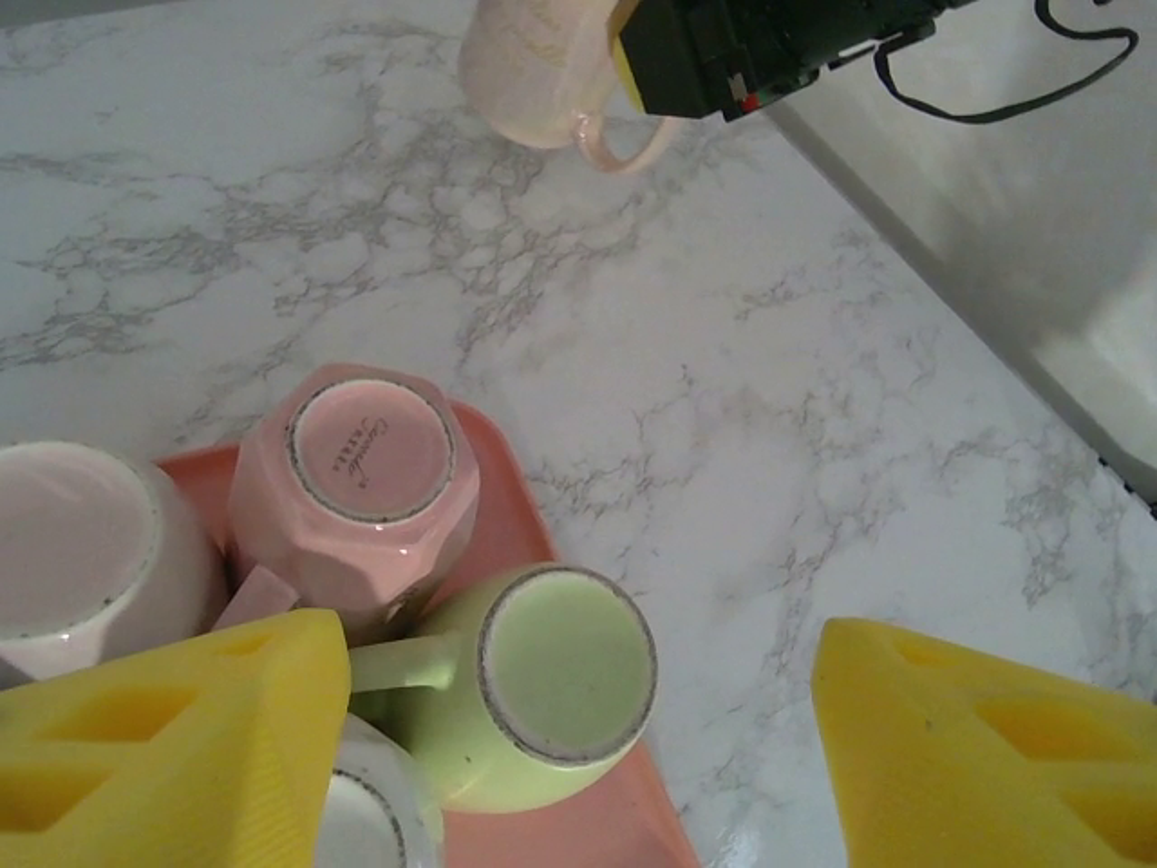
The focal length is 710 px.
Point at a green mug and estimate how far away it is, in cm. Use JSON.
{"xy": [543, 679], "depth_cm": 20.1}
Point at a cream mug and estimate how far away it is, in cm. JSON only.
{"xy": [532, 66], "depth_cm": 35.4}
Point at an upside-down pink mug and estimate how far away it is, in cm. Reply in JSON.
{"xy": [371, 480], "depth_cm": 19.9}
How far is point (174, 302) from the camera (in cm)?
31.8
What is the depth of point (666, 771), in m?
0.310
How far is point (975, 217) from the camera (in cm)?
59.5
